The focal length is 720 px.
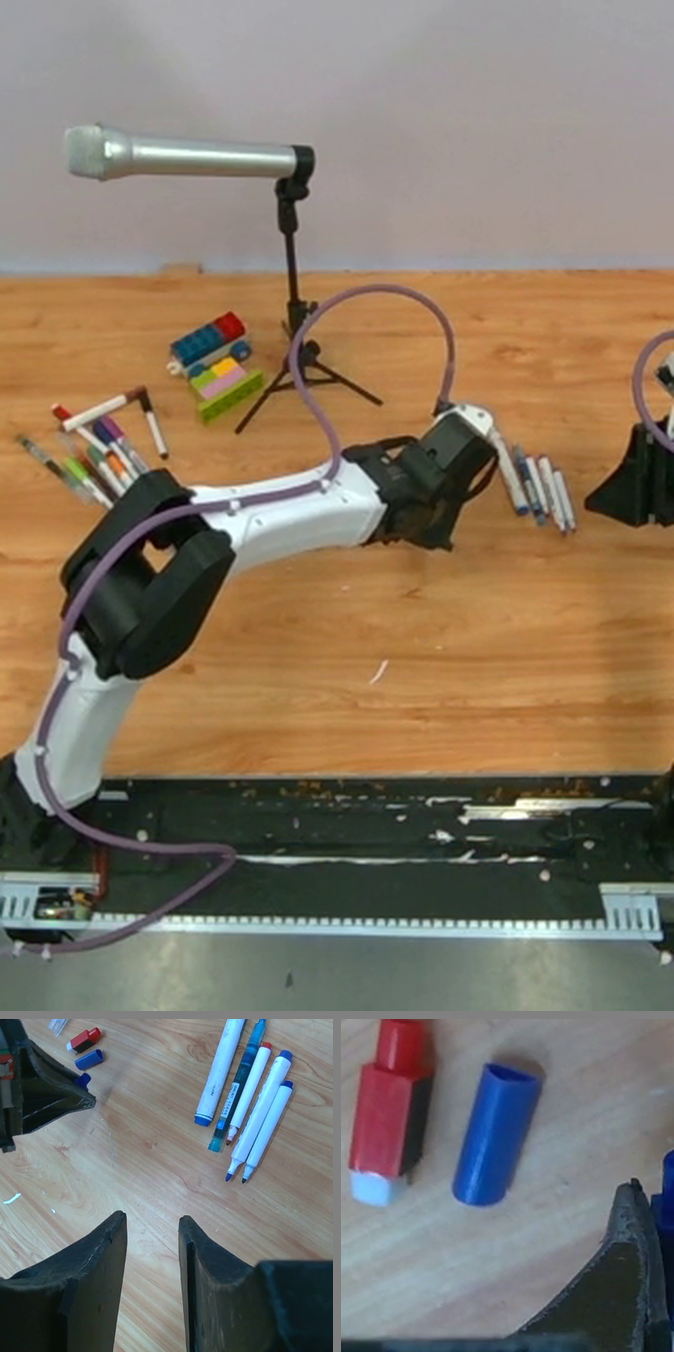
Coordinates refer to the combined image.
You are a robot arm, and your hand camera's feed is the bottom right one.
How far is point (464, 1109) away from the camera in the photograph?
0.558ft

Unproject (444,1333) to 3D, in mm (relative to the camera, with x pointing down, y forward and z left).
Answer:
(36, 191, 14)

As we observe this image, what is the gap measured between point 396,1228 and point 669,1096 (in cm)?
7.3

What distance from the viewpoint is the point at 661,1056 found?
15.4cm

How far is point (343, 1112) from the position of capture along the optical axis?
0.178m

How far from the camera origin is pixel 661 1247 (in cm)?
10.8

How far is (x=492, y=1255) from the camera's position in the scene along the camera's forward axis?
18.0 cm

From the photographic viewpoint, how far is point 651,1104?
0.518 feet

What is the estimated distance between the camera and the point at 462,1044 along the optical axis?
0.542 ft

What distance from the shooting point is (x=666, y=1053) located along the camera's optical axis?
0.153 metres

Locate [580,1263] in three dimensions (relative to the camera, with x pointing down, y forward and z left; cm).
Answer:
(1.9, 17.5, -1.8)

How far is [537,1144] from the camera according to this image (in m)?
0.168

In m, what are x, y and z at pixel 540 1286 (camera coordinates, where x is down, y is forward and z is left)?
(0.024, 0.180, -0.009)
